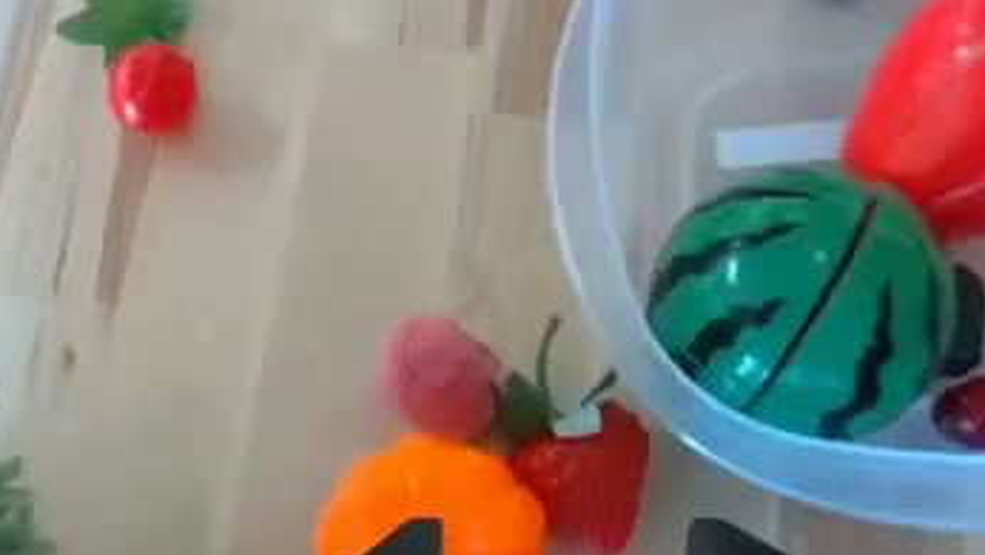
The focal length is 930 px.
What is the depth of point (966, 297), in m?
0.20
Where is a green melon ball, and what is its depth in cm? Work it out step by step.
Pixel: (804, 288)
Edge pixels: (666, 243), (944, 354)
Apparent size = sqrt((944 - 666)^2 + (354 - 243)^2) = 299 px
Actual size ≈ 5.9 cm
Depth = focal length * actual size / apparent size = 930 * 5.9 / 299 = 18.4 cm
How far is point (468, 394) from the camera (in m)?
0.22
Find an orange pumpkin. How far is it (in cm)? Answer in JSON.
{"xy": [428, 479], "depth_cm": 19.6}
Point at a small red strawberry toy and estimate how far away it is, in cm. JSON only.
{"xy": [582, 451], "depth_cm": 20.3}
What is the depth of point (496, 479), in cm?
19.7
